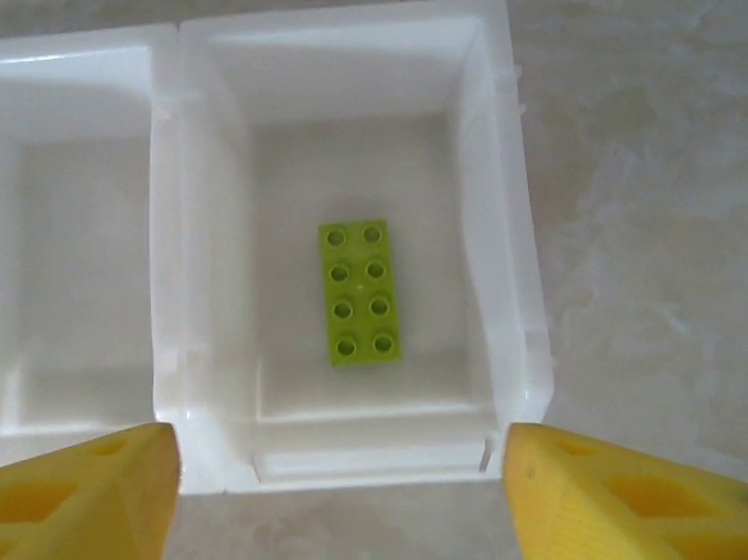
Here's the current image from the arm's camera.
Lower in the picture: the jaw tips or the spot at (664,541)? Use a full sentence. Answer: The spot at (664,541) is lower in the picture.
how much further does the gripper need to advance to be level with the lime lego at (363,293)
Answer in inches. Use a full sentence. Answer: Projected onto the approach axis, the distance from the fingertips to the lime lego at (363,293) comes to 4.9 inches.
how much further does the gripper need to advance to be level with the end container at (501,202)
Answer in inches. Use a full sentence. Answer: Projected onto the approach axis, the distance from the fingertips to the end container at (501,202) comes to 3.7 inches.
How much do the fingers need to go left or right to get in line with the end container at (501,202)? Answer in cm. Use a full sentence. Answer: The left-right offset of the end container at (501,202) with respect to the end effector is 5.5 centimetres right.
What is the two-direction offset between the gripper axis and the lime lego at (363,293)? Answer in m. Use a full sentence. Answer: In the tool frame, pointing the fingers straight at the lime lego at (363,293) calls for a shift of 0.011 metres right and 0.038 metres down.
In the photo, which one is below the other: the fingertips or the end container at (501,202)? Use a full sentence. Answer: The fingertips appear below the end container at (501,202) in the photo.
